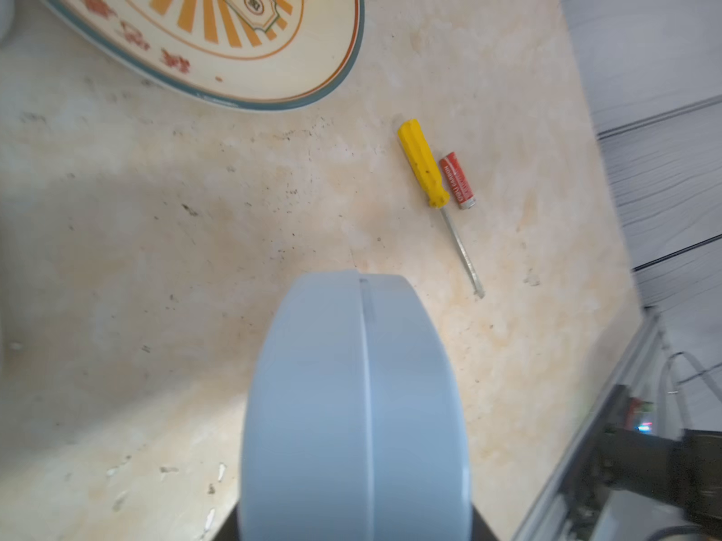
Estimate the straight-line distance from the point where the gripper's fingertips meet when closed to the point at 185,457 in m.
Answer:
0.10

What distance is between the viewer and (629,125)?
0.50m

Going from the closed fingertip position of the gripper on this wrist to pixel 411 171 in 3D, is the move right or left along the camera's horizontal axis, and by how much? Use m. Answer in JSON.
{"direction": "right", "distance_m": 0.046}

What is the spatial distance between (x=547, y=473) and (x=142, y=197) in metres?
0.42

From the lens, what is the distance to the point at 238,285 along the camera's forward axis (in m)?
0.16

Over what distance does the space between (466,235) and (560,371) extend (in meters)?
0.20

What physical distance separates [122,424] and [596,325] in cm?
52.2

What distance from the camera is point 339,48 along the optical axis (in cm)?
20.0

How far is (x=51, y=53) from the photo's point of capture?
12.7cm

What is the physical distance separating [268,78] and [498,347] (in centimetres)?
27.8

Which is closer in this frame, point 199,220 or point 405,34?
point 199,220

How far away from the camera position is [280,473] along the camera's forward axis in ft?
0.19

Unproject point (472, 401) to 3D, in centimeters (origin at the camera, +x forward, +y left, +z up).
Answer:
(26.4, -9.6, -10.7)

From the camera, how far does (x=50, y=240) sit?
0.393ft

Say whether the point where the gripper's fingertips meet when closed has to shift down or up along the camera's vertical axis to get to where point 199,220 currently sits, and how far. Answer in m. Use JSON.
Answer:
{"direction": "up", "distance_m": 0.079}

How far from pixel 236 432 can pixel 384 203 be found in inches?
6.72

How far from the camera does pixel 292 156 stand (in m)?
0.19

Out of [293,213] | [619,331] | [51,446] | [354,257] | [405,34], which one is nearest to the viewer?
[51,446]

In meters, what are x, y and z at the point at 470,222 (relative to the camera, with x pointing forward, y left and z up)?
(0.291, -0.101, 0.041)

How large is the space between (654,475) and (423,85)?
436 mm

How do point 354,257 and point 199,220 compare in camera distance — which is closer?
point 199,220

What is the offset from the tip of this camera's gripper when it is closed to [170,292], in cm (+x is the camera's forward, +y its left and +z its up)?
(5.0, 8.8, 4.4)

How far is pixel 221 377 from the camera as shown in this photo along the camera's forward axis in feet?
0.50

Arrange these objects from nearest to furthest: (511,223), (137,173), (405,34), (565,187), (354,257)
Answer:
(137,173)
(354,257)
(405,34)
(511,223)
(565,187)

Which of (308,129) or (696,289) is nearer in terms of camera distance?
(308,129)

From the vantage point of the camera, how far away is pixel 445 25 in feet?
1.00

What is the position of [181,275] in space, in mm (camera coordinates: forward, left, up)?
(147, 90, -3)
